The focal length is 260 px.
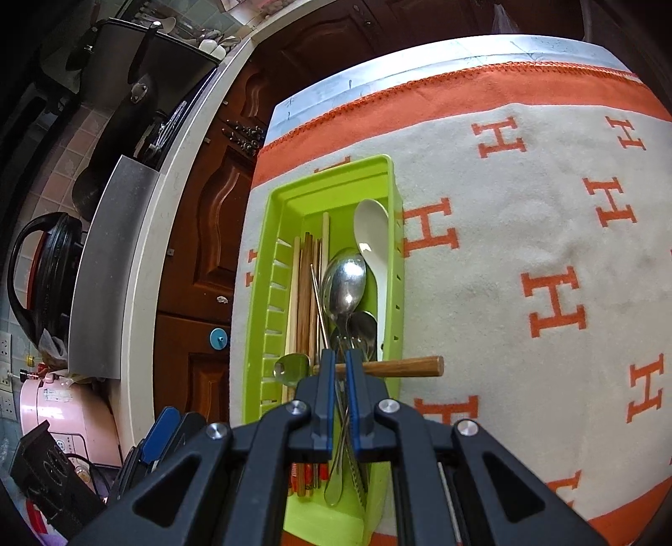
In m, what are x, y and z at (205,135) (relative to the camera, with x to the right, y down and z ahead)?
(-0.254, -0.297, 0.382)

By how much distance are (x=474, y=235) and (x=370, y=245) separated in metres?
0.08

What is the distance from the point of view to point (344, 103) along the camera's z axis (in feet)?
0.91

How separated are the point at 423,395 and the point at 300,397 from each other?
10.8 cm

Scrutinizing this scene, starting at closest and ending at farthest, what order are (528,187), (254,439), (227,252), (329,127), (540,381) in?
(254,439)
(540,381)
(528,187)
(329,127)
(227,252)

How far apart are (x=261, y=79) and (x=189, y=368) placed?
0.75 m

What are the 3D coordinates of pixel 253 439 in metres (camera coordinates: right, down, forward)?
(-0.025, 0.044, 0.064)

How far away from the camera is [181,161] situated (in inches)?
12.78

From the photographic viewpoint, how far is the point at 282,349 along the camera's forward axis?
0.22 m

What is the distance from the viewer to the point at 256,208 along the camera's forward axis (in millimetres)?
302

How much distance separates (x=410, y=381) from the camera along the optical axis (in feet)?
0.55

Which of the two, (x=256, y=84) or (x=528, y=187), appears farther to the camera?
(x=256, y=84)

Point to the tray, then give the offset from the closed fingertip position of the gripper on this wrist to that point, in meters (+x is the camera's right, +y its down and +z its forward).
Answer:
(269, 261), offset (-0.060, -0.061, 0.087)

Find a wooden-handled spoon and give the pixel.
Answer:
[403, 366]

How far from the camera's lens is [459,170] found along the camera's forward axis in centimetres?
18.1

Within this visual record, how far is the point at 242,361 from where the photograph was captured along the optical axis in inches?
10.07

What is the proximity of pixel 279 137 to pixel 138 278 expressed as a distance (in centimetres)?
28.5

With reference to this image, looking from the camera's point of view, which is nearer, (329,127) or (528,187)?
(528,187)

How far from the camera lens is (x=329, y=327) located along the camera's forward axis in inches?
7.93
